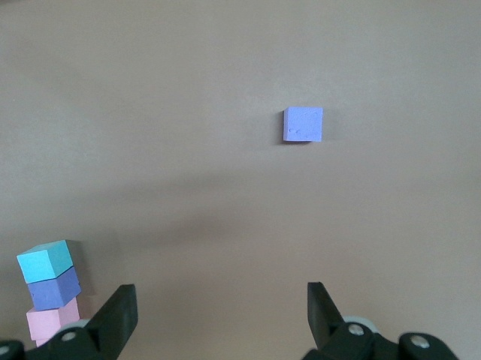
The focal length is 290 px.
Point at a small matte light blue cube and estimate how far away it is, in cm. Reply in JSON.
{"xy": [303, 121], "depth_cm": 50.8}
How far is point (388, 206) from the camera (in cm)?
58.7
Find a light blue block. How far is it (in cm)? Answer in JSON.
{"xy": [42, 262], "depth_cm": 53.9}
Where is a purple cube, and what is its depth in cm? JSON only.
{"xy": [54, 292], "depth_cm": 54.8}
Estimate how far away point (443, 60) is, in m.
0.545
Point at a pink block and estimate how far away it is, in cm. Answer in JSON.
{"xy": [46, 322], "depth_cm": 55.0}
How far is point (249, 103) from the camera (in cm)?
56.3
